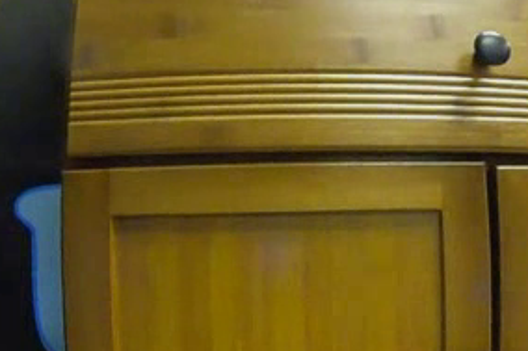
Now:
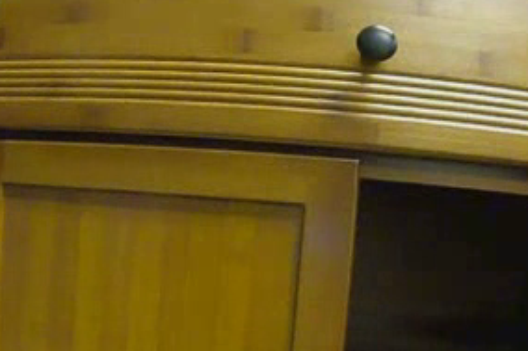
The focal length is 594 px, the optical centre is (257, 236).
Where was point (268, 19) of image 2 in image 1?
[375, 27]
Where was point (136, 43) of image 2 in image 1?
[250, 54]
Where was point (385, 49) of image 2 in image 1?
[497, 53]
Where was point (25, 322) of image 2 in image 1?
out of view
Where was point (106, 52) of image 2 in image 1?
[220, 65]
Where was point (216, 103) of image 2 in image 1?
[344, 112]
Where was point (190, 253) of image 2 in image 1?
[338, 265]
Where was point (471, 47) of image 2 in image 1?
out of view
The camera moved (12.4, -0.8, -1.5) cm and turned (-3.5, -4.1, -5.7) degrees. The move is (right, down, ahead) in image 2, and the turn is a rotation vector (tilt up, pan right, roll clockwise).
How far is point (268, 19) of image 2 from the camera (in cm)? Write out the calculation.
In image 1: (375, 27)
Lens distortion: too large to triangulate
Depth by eye: about 38.9 cm
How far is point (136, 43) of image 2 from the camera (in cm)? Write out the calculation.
In image 1: (250, 54)
Lens distortion: too large to triangulate
Depth by eye: about 39.5 cm
